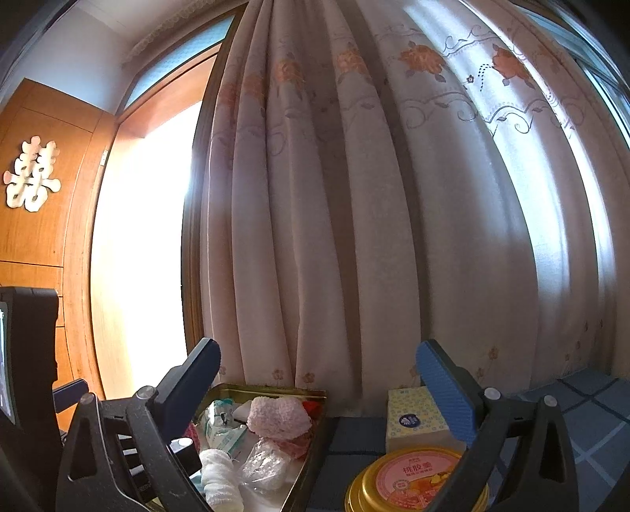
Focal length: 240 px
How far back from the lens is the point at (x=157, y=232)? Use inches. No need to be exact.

32 in

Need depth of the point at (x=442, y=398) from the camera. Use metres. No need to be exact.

0.07 m

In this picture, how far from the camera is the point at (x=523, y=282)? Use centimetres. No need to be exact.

26 cm

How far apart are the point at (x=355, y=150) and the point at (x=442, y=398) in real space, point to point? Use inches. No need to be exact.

13 in

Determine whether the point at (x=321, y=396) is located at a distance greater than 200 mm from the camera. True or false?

True

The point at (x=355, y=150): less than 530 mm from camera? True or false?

True

